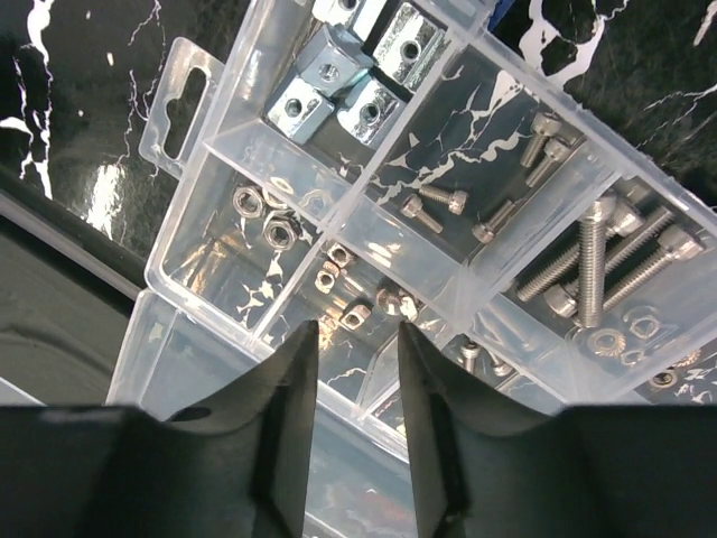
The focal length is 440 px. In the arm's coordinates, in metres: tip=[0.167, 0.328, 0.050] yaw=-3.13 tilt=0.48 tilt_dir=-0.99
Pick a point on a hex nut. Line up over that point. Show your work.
Hex nut: pixel (248, 201)
Where the gripper would land: (384, 278)
Error right in the image ≈ -0.058 m
Error up in the image ≈ 0.030 m
Image right, in the arm's axes = (cos(yaw), sin(yaw)) = (cos(-3.13), sin(-3.13)) = (-1.000, -0.012)
Image up, in the arm's axes = (-sin(yaw), cos(yaw)) = (0.012, -1.000)
Move = error right * image right + error up * image up = -0.058 * (-1.000, -0.012) + 0.030 * (0.012, -1.000) = (0.058, -0.029) m
Goal = tip + move = (0.167, 0.328) + (0.058, -0.029) = (0.225, 0.299) m
Length of the move = sqrt(0.058^2 + (-0.029)^2) = 0.065 m
Lined up before the move (within 0.02 m)? 0.065 >= 0.02, so no
